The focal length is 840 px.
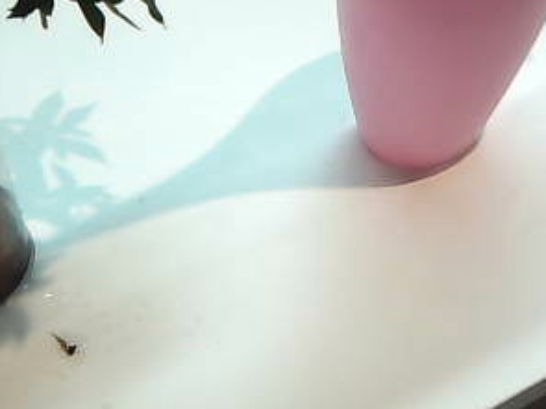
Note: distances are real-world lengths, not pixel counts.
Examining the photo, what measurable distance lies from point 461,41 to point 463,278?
0.461ft

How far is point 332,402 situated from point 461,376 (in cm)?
7.2

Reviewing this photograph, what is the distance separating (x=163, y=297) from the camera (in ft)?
1.604

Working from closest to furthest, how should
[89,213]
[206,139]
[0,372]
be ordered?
[0,372], [89,213], [206,139]

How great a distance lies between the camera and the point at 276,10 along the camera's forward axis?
67.9 centimetres

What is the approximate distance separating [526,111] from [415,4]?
203 millimetres

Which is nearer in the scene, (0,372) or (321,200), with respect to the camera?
(0,372)

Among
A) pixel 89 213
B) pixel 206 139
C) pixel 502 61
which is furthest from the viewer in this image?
pixel 206 139

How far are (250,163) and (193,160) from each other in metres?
0.039

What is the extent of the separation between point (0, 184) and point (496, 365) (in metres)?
0.293

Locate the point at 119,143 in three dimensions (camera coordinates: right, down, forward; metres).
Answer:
(-0.106, -0.042, 0.574)

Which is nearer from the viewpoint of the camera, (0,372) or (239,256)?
(0,372)

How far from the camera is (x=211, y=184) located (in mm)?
551

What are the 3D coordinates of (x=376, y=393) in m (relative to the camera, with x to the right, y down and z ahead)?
(0.055, 0.100, 0.453)

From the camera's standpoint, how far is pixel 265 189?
54.8 cm

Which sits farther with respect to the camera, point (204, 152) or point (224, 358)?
point (204, 152)

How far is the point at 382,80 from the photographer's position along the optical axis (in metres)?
0.497

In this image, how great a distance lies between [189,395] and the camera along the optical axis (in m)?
0.448

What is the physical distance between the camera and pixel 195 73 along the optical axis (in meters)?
0.625

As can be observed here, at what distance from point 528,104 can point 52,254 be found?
0.347m

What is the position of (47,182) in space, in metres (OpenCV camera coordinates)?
(-0.149, -0.015, 0.547)

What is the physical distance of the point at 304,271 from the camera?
1.657 ft

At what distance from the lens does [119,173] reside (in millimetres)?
555
